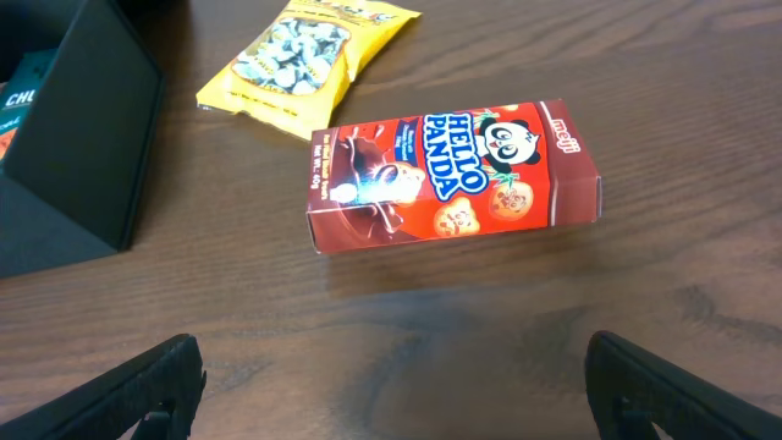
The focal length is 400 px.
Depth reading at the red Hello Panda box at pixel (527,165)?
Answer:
19.0 centimetres
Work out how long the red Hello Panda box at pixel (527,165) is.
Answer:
13.7 centimetres
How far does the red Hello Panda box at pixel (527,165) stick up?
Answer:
4.2 centimetres
